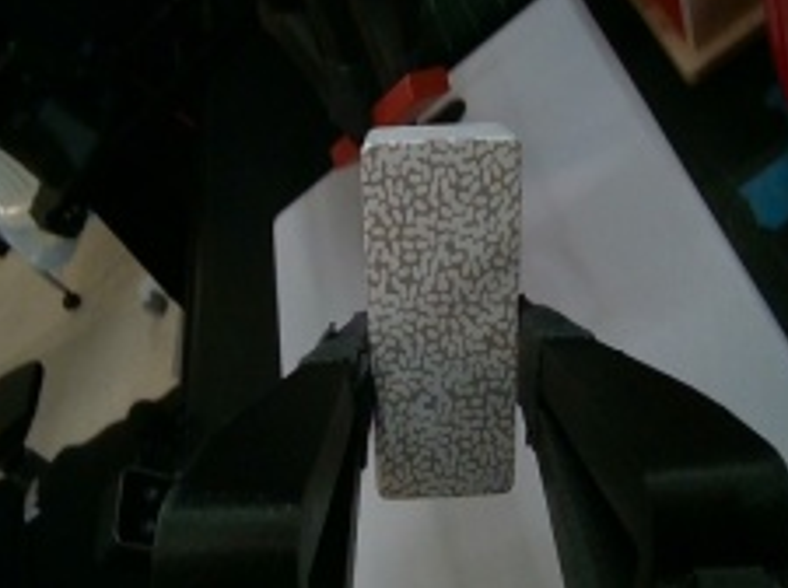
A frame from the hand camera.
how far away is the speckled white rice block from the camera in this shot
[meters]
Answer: ~0.121m
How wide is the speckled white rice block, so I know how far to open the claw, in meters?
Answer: ~0.034m
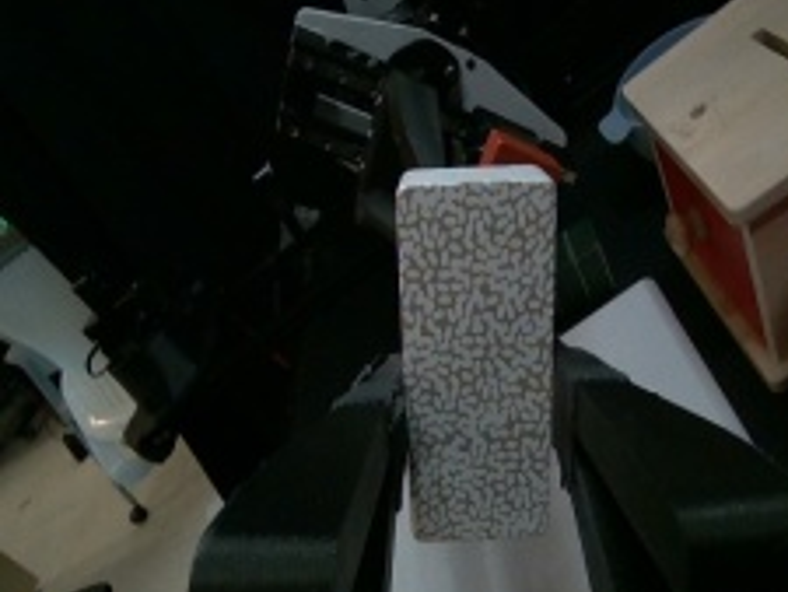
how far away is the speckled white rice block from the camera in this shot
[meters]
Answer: ~0.121m
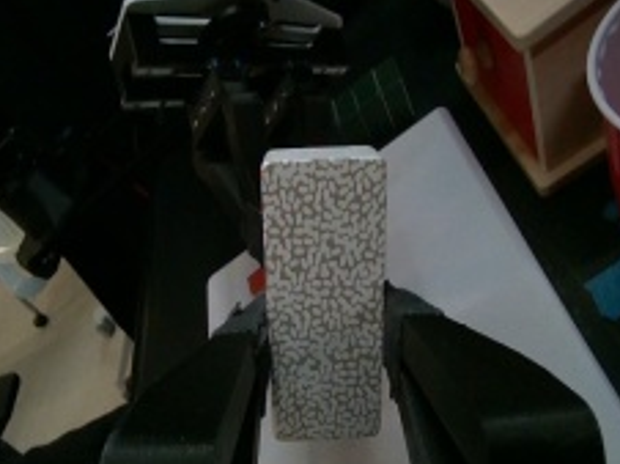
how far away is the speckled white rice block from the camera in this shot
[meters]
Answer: ~0.121m
